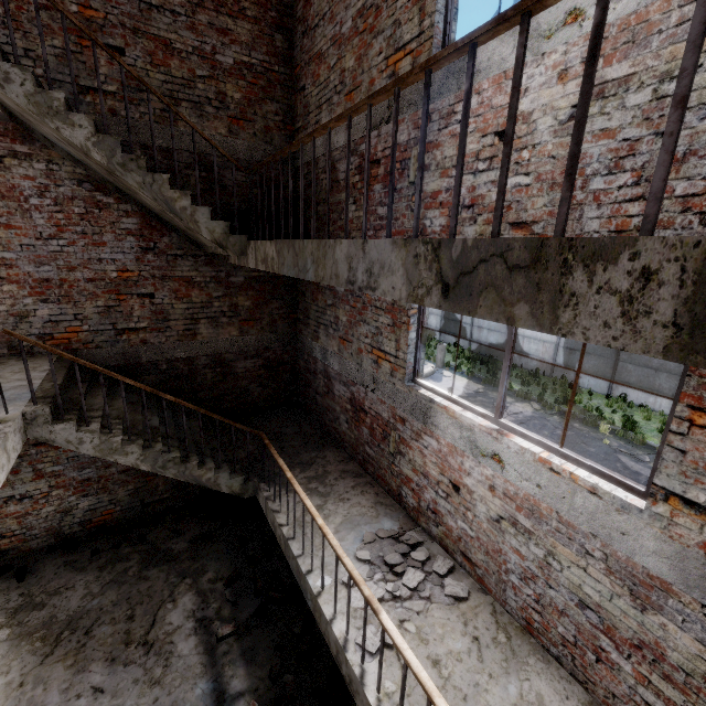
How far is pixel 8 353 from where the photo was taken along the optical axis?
5.31m

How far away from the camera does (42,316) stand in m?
5.40

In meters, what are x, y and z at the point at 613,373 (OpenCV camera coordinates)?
(12.47, 0.98, 16.88)

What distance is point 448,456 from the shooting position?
4.01 meters

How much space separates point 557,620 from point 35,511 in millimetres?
7783

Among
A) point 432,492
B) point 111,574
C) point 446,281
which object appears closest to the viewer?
point 446,281

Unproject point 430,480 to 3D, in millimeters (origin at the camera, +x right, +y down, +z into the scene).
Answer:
(954, 1562, 4328)

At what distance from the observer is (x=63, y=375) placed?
468cm

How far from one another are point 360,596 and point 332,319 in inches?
156

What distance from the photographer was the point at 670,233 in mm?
2137

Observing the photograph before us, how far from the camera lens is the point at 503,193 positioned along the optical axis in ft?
4.60

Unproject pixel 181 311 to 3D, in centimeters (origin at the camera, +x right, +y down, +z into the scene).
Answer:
(-310, -75, 637)

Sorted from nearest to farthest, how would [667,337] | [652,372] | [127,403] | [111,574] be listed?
[667,337]
[127,403]
[111,574]
[652,372]

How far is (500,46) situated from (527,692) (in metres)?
5.33

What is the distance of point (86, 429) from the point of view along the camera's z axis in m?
4.04

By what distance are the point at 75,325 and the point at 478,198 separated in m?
6.16

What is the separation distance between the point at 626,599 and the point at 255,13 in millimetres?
8792

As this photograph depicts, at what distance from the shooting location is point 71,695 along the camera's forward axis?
4.23 m

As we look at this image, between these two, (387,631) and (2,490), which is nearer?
(387,631)

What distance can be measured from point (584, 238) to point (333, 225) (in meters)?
5.01

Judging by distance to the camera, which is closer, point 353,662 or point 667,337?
point 667,337

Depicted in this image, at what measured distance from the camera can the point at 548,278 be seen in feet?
3.93

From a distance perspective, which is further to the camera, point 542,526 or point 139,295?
point 139,295
